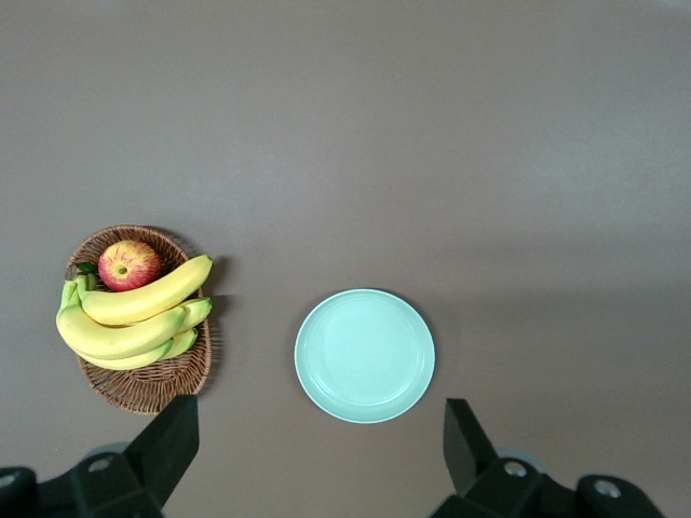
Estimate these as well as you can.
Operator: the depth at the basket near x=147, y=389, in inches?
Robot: About 24.8 inches
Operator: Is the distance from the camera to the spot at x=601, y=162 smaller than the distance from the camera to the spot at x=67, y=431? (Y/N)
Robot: Y
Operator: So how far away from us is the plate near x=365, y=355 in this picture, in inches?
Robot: About 24.1 inches
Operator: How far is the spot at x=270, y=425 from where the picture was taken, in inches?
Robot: About 25.2 inches
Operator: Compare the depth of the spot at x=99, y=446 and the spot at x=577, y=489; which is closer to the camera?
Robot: The spot at x=577, y=489
